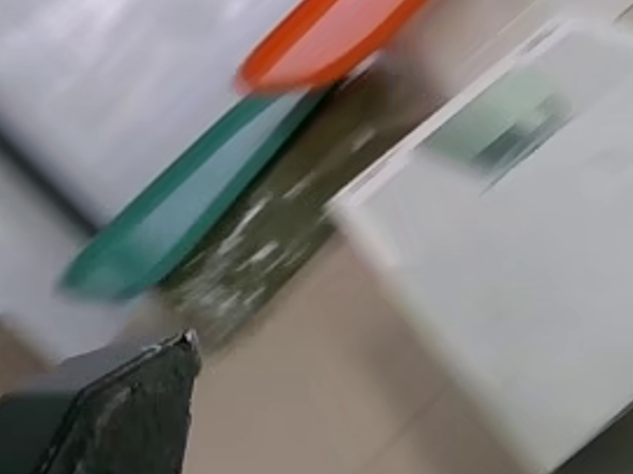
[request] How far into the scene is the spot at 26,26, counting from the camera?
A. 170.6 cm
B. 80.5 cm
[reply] B. 80.5 cm
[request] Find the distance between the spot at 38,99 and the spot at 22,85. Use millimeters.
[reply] 16 mm
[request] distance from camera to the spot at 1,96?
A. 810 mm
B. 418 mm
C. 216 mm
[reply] A. 810 mm
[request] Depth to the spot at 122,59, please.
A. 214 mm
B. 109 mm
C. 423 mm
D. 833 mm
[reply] D. 833 mm
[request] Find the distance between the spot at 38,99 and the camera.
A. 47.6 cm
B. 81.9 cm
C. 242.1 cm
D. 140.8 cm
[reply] B. 81.9 cm
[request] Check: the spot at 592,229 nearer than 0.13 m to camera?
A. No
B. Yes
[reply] A. No
